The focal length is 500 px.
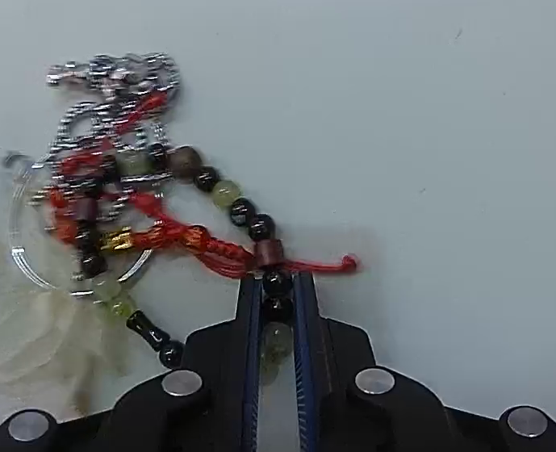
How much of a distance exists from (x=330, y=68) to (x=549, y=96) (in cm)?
7.4

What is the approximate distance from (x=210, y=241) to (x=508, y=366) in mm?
90

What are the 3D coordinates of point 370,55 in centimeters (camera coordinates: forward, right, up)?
(15.2, 3.0, 5.5)

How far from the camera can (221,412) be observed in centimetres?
7.8

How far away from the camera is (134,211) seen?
14.6 centimetres

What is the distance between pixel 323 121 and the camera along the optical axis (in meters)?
0.15

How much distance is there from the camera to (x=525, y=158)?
0.14 m

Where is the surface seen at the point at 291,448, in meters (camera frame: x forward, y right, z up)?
(0.123, 0.004, -0.060)

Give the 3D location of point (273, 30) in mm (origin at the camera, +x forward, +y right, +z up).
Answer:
(160, -2, 66)

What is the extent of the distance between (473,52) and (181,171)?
0.334 feet

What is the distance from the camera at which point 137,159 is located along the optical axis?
14.9cm

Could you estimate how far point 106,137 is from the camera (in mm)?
154

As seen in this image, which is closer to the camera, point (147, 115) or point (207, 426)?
point (207, 426)

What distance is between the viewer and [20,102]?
165mm

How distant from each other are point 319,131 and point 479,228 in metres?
0.06

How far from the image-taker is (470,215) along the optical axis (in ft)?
0.44

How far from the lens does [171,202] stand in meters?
0.15

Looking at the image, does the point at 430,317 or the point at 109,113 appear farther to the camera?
the point at 109,113

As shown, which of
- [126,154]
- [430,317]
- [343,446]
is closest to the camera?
[343,446]

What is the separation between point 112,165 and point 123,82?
0.100ft

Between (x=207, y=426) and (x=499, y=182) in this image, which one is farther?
(x=499, y=182)

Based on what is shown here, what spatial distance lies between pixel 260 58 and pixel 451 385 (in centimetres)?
11.6

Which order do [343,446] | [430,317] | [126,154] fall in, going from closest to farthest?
[343,446], [430,317], [126,154]
